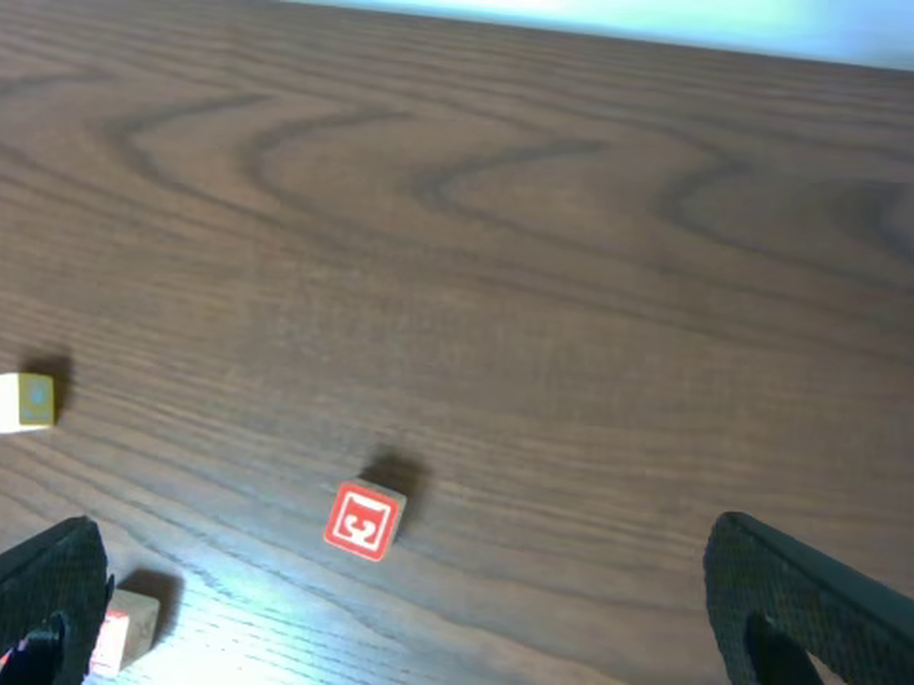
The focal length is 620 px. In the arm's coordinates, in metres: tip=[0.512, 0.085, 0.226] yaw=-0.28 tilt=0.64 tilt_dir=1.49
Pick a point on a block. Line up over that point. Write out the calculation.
Block: pixel (10, 398)
Where the gripper would land: (462, 495)
Offset right in the image: about -0.243 m
Offset up in the image: about 0.048 m
Image right, in the arm's axes = (cos(yaw), sin(yaw)) = (cos(-0.28), sin(-0.28)) = (0.961, -0.276)
Image up, in the arm's axes = (-sin(yaw), cos(yaw)) = (0.276, 0.961)
Move = offset right * image right + offset up * image up = -0.243 * (0.961, -0.276) + 0.048 * (0.276, 0.961) = (-0.220, 0.113) m
Goal = tip + move = (0.512, 0.085) + (-0.220, 0.113) = (0.292, 0.198) m
Length of the move = sqrt((-0.220)^2 + 0.113^2) = 0.247 m
Lined up before the move (within 0.02 m)? 0.247 >= 0.02, so no
